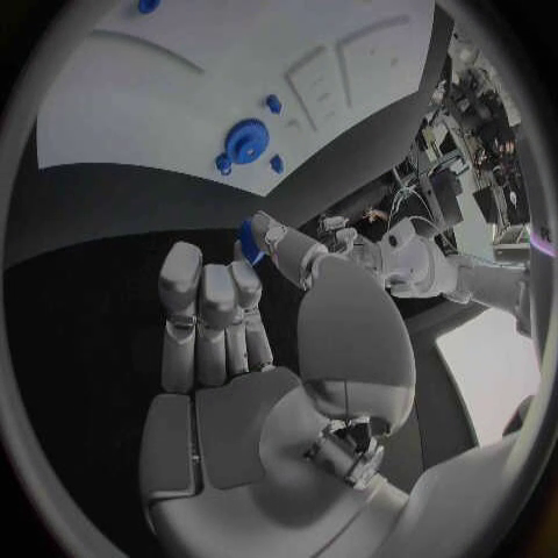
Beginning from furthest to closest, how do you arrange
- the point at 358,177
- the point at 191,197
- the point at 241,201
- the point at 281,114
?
the point at 358,177 → the point at 241,201 → the point at 191,197 → the point at 281,114

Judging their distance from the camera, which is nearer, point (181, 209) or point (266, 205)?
point (181, 209)

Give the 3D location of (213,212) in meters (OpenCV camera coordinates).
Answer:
(-0.136, -0.117, 0.319)

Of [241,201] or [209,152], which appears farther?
[241,201]

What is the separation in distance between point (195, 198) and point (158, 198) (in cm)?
6.9

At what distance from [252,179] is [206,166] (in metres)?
0.10

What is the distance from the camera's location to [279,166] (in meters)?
0.24

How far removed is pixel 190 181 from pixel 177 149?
66 mm

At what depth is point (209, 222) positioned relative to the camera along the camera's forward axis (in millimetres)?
353

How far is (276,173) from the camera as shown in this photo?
0.29 m

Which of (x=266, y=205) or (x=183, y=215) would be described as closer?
(x=183, y=215)

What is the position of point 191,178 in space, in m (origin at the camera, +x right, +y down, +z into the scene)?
(-0.126, -0.121, 0.199)

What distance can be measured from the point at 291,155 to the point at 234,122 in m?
0.14

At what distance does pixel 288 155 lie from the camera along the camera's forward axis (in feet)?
0.82

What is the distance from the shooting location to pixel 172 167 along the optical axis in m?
0.16

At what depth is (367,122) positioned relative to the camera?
8.82 inches

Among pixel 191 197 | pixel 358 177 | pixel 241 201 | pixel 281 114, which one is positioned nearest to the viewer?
pixel 281 114

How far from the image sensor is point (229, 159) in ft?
0.61

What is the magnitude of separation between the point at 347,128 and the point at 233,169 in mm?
219

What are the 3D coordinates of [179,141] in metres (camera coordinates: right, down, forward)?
(-0.108, -0.125, 0.132)

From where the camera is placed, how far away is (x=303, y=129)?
0.20m

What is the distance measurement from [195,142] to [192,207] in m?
0.13

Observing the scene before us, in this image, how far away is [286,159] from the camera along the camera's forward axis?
0.856 ft
